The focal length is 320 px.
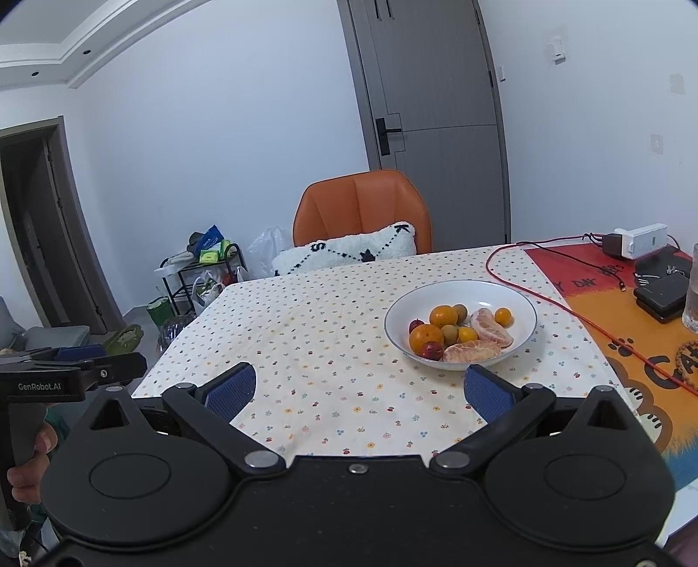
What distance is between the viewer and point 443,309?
1.452 feet

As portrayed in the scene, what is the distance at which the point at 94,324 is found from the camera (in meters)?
2.40

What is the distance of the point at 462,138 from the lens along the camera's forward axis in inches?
72.09

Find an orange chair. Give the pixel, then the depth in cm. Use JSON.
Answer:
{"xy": [362, 205], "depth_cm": 117.2}

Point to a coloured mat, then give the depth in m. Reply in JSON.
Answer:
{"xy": [633, 314], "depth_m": 0.384}

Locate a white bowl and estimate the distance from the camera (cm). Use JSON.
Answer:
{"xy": [515, 301], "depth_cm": 44.1}

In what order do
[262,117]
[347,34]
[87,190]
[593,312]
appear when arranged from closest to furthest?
[593,312] < [347,34] < [262,117] < [87,190]

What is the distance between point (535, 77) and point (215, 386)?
1.71m

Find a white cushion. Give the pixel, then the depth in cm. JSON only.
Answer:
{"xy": [349, 253], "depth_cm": 106.8}

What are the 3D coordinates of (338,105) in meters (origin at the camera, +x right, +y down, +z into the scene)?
(-0.128, -1.140, 1.806)

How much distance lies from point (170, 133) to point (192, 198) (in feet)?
1.79

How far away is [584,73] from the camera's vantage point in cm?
75.9

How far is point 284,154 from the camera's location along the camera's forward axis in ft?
6.44

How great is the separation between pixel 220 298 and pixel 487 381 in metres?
0.73

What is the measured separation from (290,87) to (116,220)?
1.87 m

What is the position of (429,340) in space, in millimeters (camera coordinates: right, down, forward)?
(87, 64, 393)

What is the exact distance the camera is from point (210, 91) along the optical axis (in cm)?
176.9

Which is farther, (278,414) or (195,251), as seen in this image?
(195,251)

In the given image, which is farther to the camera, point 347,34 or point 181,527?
point 347,34

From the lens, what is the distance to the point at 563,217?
4.125 feet

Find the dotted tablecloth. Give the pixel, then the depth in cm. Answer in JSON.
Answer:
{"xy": [327, 332], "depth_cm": 52.5}

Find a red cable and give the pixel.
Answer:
(567, 305)

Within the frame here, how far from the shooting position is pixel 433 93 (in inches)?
67.72
